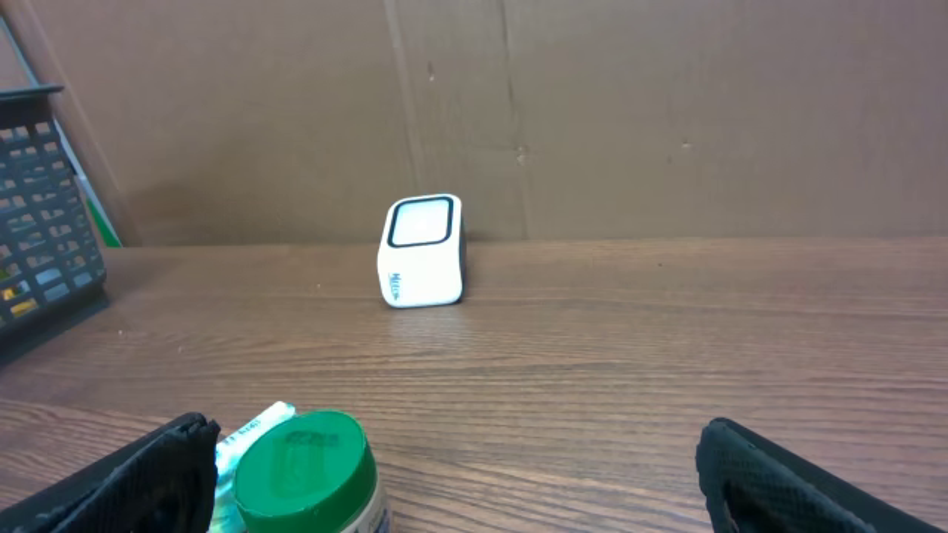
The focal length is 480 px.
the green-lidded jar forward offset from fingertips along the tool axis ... 3 in.
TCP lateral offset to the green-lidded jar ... 3 in to the left.
